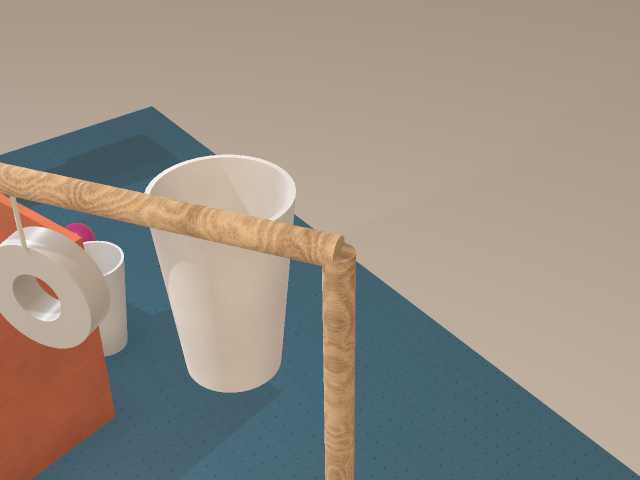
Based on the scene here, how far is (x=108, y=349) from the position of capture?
1.058 metres

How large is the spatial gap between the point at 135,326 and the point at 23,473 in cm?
23.6

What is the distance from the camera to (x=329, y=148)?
2686 millimetres

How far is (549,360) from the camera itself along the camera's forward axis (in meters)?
1.973

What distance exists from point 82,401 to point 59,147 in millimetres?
598

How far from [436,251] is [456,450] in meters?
1.359

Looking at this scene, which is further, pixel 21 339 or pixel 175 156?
pixel 175 156

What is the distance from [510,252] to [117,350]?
1384 millimetres

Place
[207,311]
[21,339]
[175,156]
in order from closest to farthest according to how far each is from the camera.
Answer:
[207,311] → [21,339] → [175,156]

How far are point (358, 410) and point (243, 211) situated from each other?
48.9cm

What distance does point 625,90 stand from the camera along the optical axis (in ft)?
9.670

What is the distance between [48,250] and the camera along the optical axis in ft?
1.721

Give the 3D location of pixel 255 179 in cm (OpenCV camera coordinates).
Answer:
(-3.5, -3.3, 53.4)

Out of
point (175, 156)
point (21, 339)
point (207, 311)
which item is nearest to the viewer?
point (207, 311)

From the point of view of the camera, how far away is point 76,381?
924 millimetres

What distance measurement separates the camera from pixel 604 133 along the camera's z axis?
2.733 metres

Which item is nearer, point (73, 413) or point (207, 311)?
point (207, 311)

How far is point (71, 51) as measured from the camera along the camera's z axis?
3.237m

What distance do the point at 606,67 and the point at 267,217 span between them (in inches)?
108.46

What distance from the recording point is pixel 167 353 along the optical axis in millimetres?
1066

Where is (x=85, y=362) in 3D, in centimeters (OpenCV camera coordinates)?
(-22.1, 11.5, 92.4)

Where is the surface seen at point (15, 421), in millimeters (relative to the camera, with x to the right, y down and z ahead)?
(-273, 163, 879)
